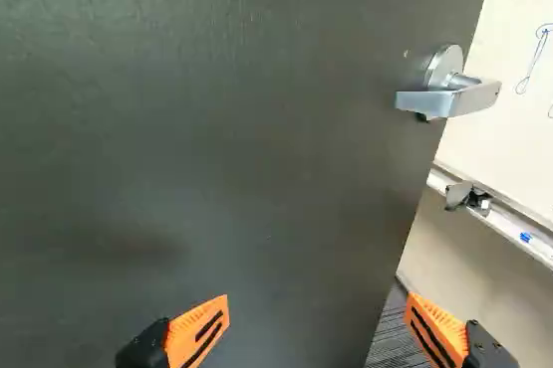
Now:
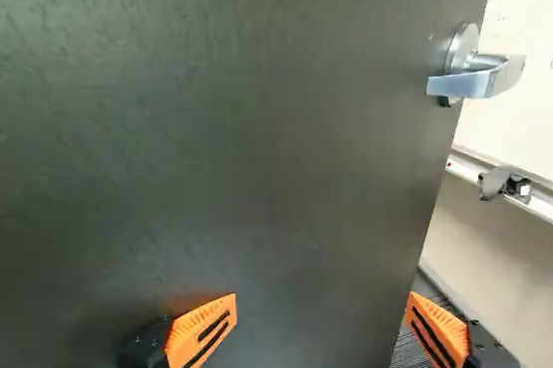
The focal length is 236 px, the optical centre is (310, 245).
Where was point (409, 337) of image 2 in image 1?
[375, 336]
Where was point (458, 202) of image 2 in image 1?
[432, 212]
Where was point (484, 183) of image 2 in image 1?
[449, 194]
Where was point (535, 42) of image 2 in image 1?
[504, 67]
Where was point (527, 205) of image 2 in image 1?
[485, 218]
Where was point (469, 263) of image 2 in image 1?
[437, 270]
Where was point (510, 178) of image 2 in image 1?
[472, 191]
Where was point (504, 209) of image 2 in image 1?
[466, 220]
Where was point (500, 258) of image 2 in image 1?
[463, 267]
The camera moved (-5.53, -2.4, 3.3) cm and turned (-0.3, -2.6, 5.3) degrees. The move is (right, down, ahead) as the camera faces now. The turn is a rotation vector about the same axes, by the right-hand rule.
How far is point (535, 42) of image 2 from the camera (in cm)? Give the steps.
In image 1: (504, 67)
Lens distortion: too large to triangulate
Depth: about 53.8 cm
